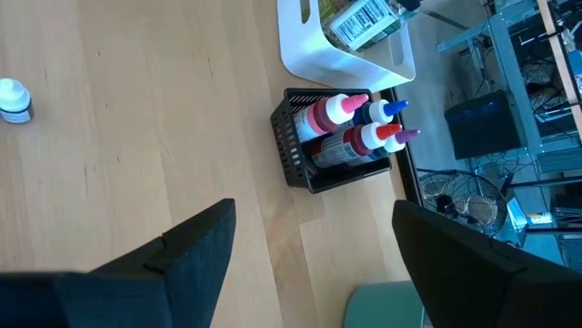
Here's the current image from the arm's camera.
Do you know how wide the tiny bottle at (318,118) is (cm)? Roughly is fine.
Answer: 3 cm
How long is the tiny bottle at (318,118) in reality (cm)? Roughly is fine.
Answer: 8 cm
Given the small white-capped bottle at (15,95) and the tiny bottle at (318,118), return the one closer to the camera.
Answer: the small white-capped bottle
